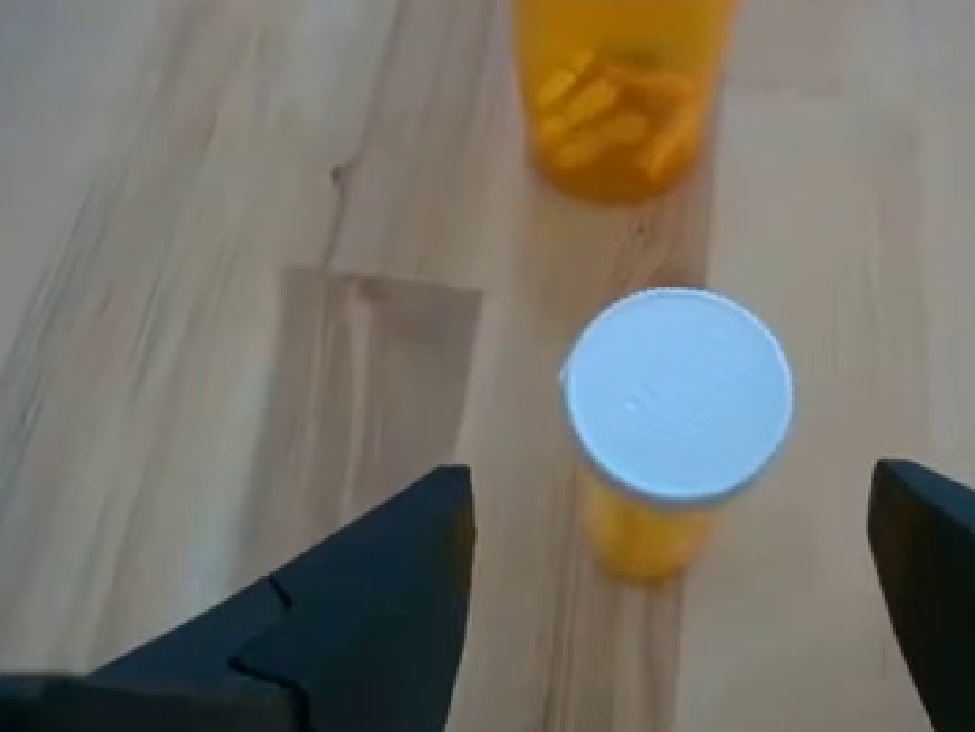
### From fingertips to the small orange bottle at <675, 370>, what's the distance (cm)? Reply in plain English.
The fingertips are 1.7 cm from the small orange bottle at <675, 370>.

